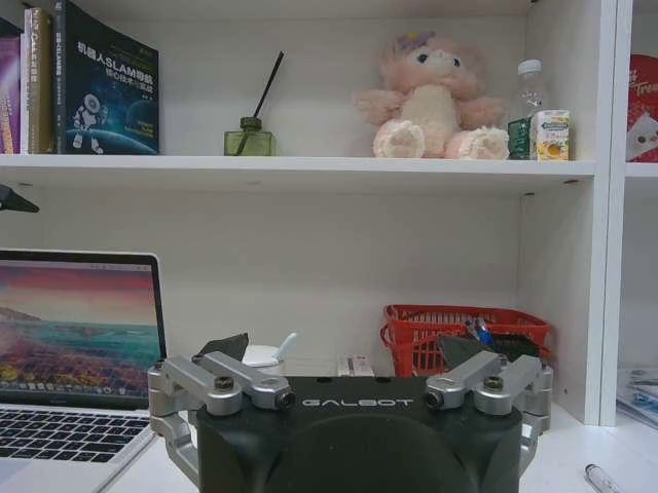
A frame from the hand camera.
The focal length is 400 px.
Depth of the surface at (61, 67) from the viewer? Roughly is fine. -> Approximately 61 centimeters.
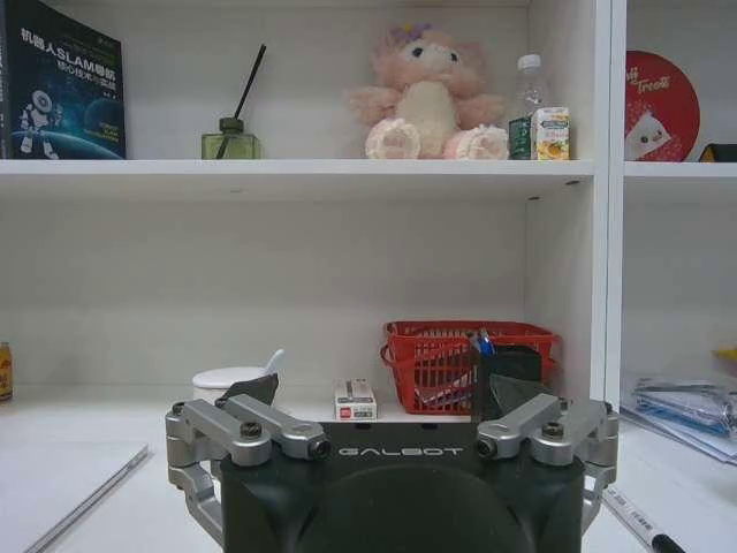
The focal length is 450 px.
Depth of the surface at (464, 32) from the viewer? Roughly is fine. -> Approximately 77 centimeters.
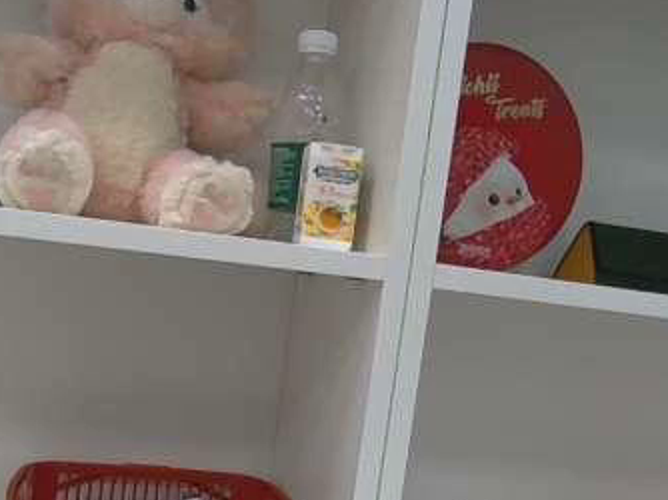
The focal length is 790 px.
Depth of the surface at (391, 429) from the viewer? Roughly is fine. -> Approximately 56 centimeters.
